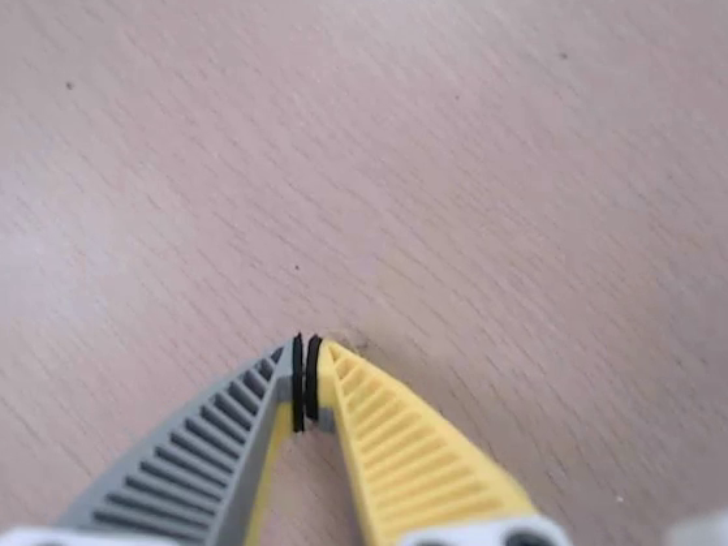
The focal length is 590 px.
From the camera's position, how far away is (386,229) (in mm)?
137

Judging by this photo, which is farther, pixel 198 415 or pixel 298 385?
pixel 298 385

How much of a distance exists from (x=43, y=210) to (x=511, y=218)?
10.8 centimetres

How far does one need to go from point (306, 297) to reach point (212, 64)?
5.9 cm

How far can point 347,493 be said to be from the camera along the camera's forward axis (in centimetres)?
13.3

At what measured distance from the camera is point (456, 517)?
82 millimetres

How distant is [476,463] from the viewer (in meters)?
0.09

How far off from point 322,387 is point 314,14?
0.09m

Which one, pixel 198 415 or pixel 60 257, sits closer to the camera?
pixel 198 415

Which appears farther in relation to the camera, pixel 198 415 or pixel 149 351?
pixel 149 351

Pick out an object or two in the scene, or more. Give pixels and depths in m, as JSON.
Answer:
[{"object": "table", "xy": [448, 119], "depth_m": 0.138}]

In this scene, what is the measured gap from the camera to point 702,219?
139 mm

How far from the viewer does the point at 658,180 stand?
0.457 ft

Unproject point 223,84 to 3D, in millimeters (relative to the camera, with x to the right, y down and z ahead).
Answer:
(-33, -44, 136)

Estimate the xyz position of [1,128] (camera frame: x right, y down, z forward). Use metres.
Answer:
(-0.085, -0.034, 0.134)

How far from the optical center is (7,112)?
0.13 meters

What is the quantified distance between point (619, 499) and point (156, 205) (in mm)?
124

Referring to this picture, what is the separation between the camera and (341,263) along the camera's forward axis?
0.14 metres
